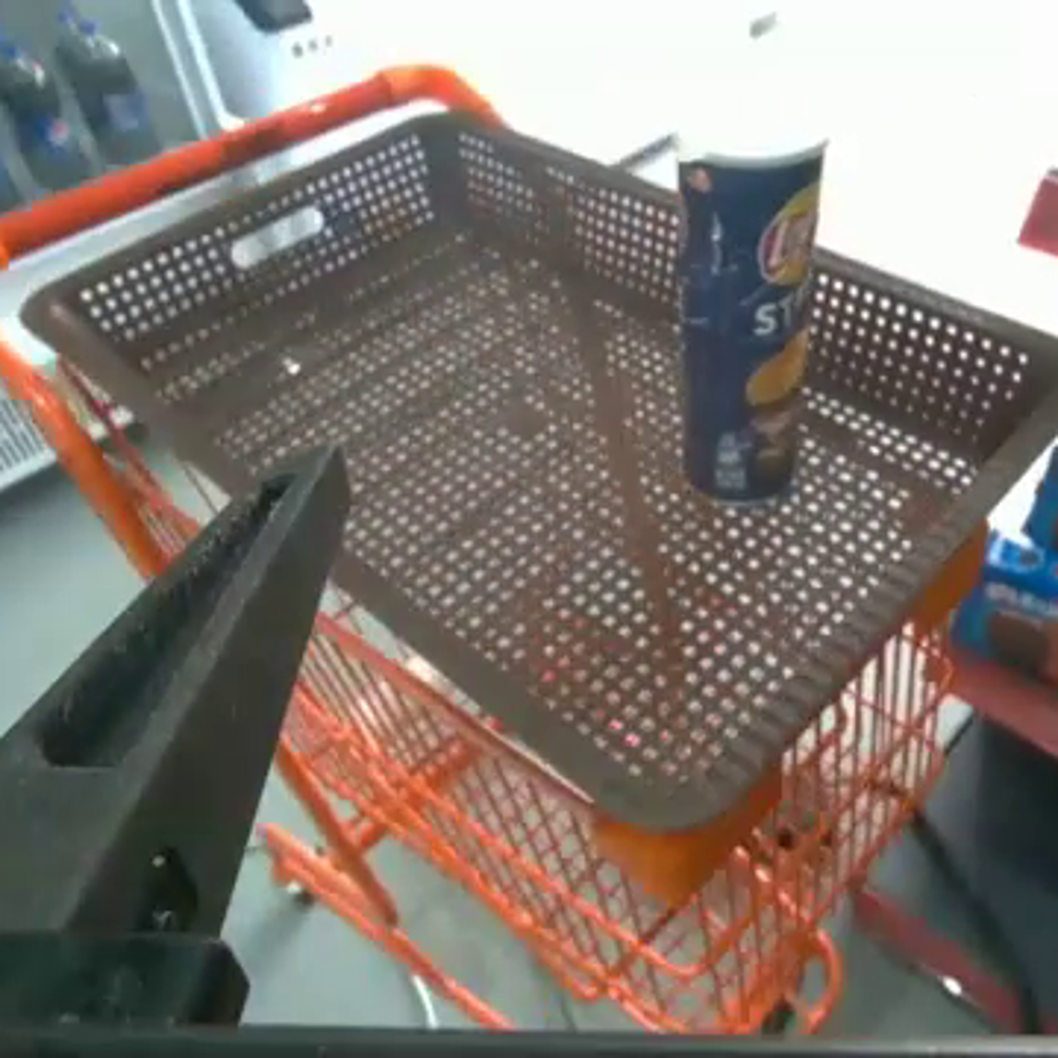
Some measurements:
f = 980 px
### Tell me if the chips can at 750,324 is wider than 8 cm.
No.

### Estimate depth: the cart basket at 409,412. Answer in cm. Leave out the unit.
62.0

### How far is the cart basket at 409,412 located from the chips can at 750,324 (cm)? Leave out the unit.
25.5

